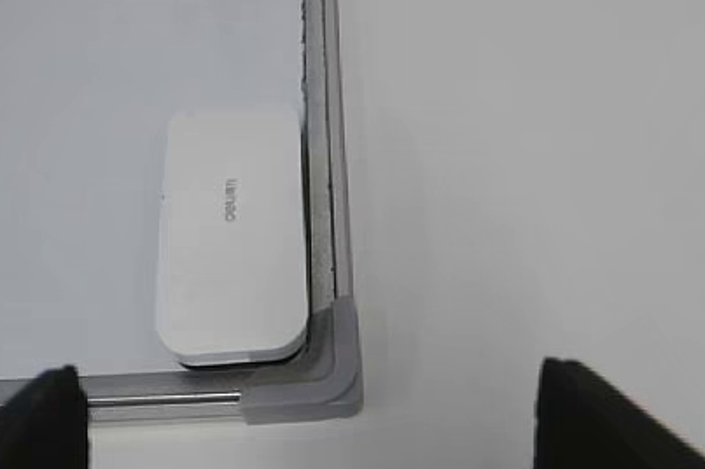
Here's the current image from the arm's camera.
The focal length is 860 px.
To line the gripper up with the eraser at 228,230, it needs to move 1.1 in to the left.
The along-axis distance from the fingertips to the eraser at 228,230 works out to 9.0 in.
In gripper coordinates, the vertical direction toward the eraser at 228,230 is down.
